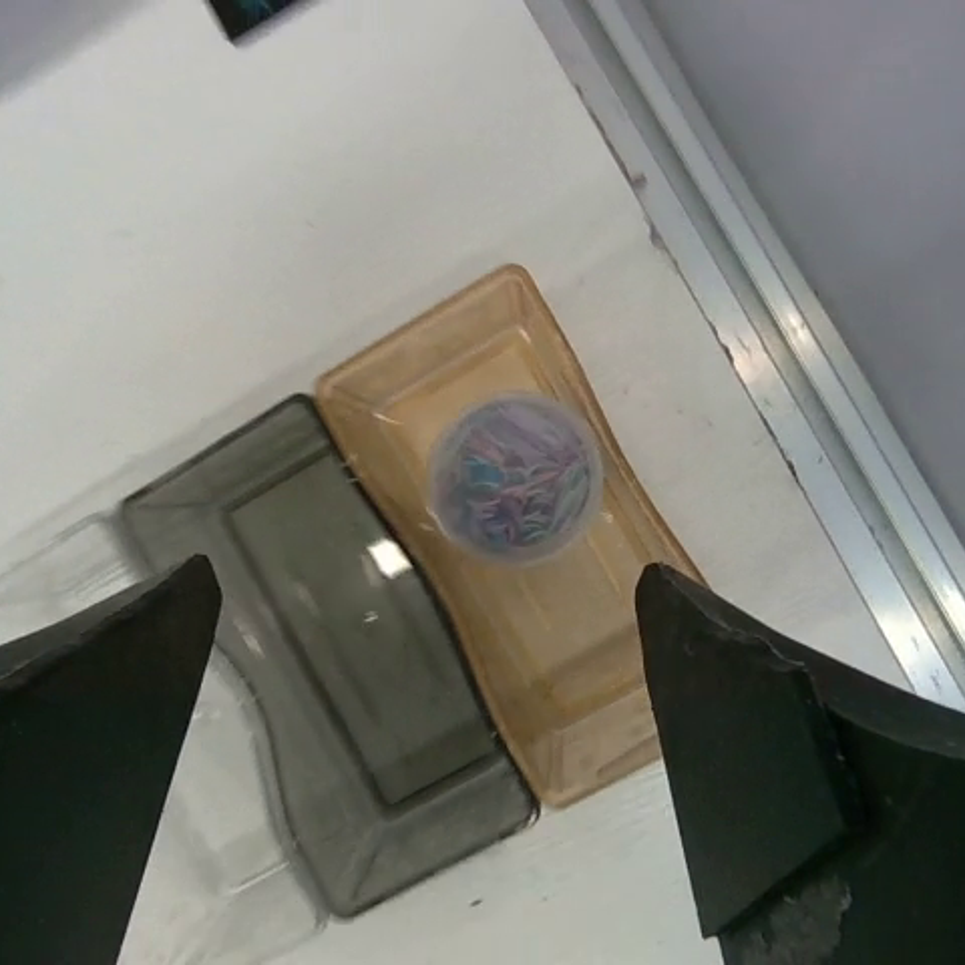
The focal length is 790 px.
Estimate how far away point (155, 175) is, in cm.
33.4
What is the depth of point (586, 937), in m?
0.31
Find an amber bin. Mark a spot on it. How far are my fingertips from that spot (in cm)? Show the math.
Where the fingertips would meet: at (425, 582), depth ≈ 14.9 cm
Amber bin: at (545, 628), depth ≈ 31.5 cm
Forward = object depth − fingertip depth = 31.5 − 14.9 = 16.6 cm
Right of the fingertips ≈ 4.1 cm
Down from the fingertips ≈ 3.7 cm
Distance = √(forward² + right² + down²) = √(16.6² + 4.1² + 3.7²) = 17.5 cm
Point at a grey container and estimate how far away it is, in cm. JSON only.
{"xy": [399, 779], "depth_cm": 32.1}
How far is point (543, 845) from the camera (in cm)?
31.5
